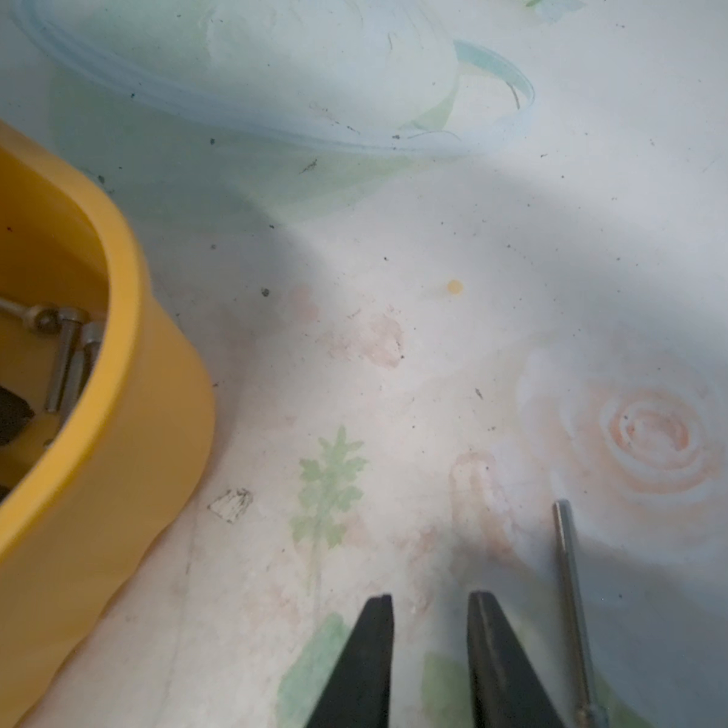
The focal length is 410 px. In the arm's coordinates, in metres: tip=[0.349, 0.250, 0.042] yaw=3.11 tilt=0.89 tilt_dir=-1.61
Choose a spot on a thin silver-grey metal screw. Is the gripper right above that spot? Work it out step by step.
Thin silver-grey metal screw: pixel (574, 602)
Going straight down, the gripper lands at: (419, 601)
Gap right in the picture: about 0.046 m
Gap up in the picture: about 0.000 m
Picture right, in the arm's axes = (cos(yaw), sin(yaw)) = (cos(3.11), sin(3.11)) = (-1.000, 0.032)
Picture up, in the arm's axes = (-sin(yaw), cos(yaw)) = (-0.032, -1.000)
Move = gap right * picture right + gap up * picture up = 0.046 * (-1.000, 0.032) + 0.000 * (-0.032, -1.000) = (-0.046, 0.001) m
New position = tip + move = (0.349, 0.250) + (-0.046, 0.001) = (0.303, 0.251) m
Distance to move = sqrt((-0.046)^2 + 0.001^2) = 0.046 m
Lined up (within 0.02 m)? 0.046 >= 0.02, so no
